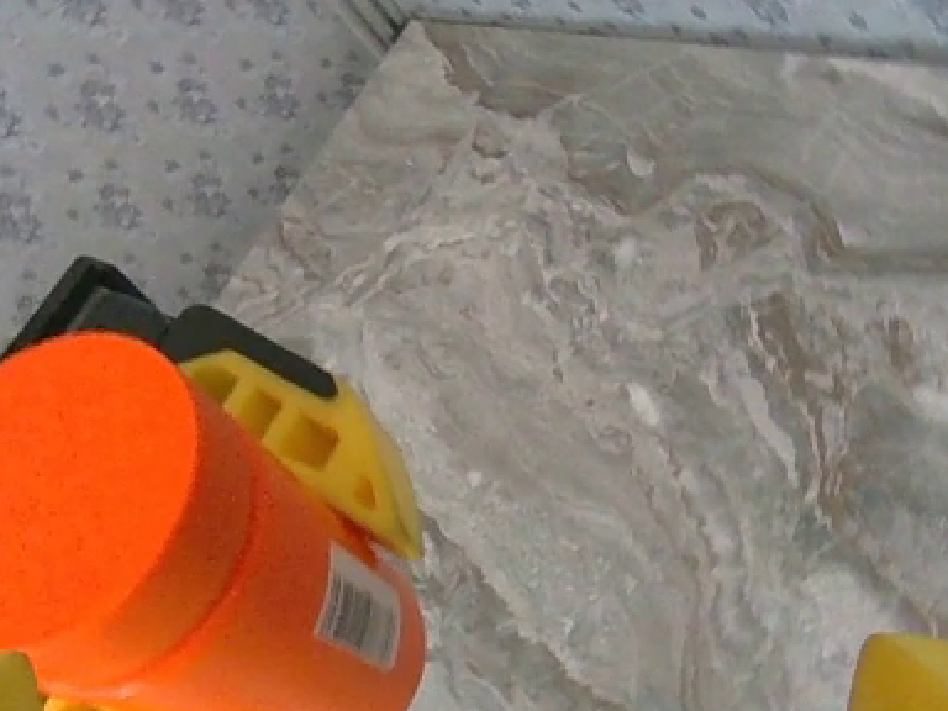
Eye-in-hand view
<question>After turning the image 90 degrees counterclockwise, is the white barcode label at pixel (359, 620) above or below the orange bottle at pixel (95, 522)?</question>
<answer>above</answer>
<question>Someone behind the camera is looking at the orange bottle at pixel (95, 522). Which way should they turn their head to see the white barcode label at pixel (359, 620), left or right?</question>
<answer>right</answer>
